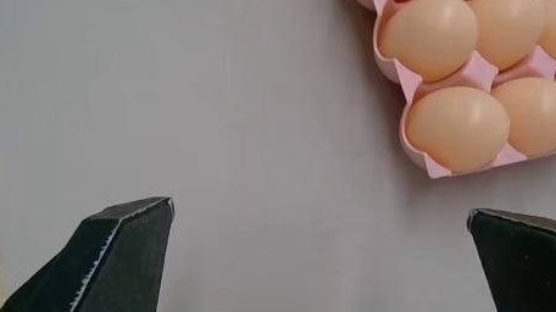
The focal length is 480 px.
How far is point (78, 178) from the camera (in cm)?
18.5
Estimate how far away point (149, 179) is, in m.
0.193
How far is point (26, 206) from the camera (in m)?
0.176
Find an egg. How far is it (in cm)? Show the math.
Pixel: (457, 124)
Endpoints: (420, 100), (499, 152)
Span in pixels = sqrt((499 - 420)**2 + (152 - 100)**2) = 95 px
Real span ~ 4.2 cm
Distance = focal length * real span / span in pixels = 480 * 4.2 / 95 = 21.2 cm
